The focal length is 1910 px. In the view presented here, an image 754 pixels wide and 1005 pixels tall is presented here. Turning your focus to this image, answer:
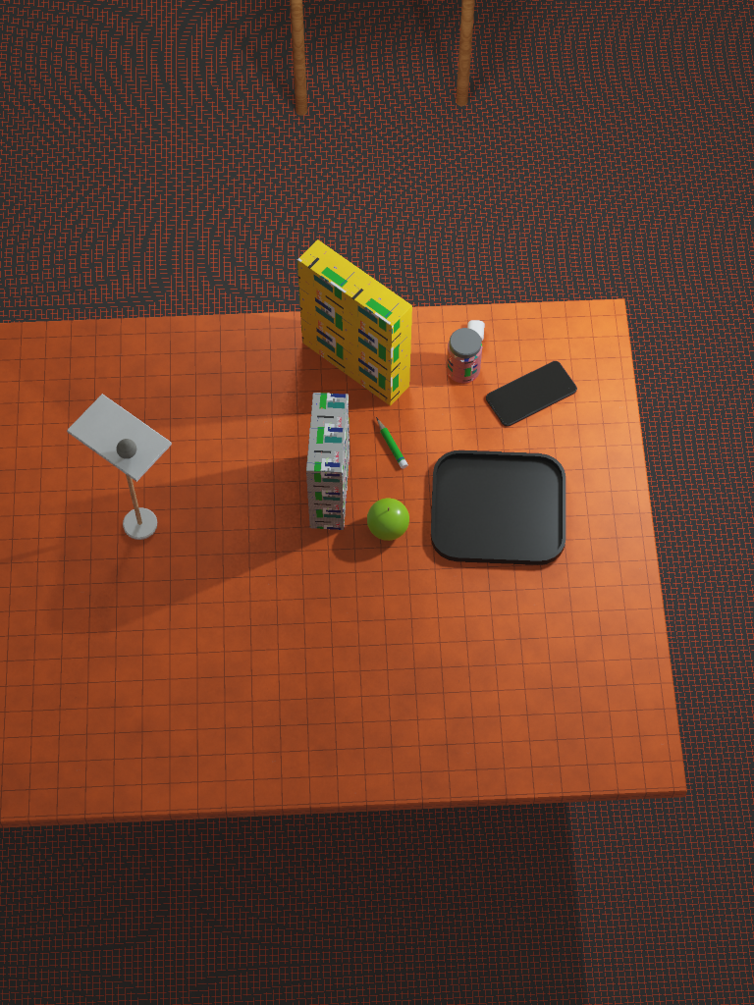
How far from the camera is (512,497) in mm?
3347

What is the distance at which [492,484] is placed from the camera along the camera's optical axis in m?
3.358

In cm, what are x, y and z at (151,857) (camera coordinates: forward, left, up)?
(369.0, 43.5, -68.6)

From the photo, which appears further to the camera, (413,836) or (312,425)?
(413,836)

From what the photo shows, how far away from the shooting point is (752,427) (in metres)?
4.126

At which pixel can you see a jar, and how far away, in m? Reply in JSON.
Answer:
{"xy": [463, 355], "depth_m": 3.369}

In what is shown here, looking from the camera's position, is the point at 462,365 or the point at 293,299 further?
the point at 293,299

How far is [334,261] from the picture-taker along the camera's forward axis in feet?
10.673

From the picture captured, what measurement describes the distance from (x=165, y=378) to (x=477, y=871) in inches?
44.12

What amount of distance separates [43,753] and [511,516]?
89.3 centimetres

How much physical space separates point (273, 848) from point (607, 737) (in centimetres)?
84.8

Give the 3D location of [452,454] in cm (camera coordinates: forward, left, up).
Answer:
(337.2, -13.3, 8.4)

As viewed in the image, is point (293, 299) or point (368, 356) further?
point (293, 299)

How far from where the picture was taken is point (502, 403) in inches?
134.90

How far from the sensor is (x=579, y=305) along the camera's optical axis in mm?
3531

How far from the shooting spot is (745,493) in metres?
4.054

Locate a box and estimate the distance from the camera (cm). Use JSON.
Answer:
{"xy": [354, 322], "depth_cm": 328.0}

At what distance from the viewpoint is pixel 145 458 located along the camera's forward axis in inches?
118.98

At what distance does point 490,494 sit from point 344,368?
359 millimetres
